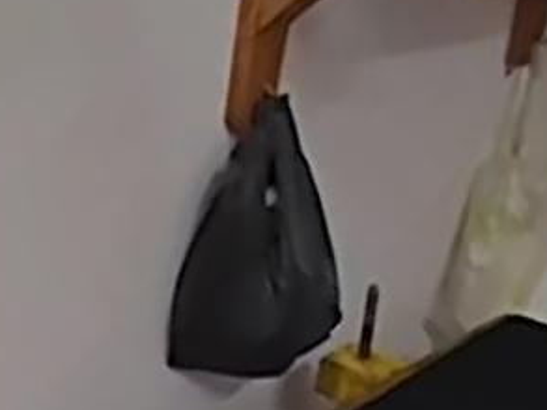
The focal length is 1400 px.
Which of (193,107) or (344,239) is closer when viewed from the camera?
(193,107)

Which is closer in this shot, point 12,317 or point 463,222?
point 12,317

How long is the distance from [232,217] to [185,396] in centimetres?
21.0

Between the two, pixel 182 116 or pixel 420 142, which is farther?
pixel 420 142

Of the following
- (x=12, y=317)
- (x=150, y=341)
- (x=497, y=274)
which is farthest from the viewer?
(x=497, y=274)

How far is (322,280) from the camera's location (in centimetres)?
121.2

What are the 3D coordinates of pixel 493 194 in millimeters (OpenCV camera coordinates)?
(264, -12, 1699)

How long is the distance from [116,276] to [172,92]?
0.555 feet

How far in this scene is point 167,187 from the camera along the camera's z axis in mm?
1194

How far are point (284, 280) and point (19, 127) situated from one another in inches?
10.81

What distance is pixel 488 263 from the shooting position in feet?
5.32

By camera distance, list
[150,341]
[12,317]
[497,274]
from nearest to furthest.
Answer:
[12,317], [150,341], [497,274]

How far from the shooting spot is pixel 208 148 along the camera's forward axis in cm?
121.1

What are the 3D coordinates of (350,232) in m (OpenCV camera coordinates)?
(0.094, 0.034, 1.731)

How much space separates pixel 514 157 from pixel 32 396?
75.0 centimetres

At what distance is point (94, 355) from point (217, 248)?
0.14m

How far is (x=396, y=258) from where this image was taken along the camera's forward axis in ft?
5.65

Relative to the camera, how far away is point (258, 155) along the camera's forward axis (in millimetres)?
1192

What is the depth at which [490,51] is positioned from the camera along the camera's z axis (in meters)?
1.62

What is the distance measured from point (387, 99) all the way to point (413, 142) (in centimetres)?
6.4

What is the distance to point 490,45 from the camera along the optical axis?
5.296 ft

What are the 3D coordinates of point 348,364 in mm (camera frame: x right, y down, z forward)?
(72, 154, 1348)

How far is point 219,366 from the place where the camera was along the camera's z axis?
126.2cm
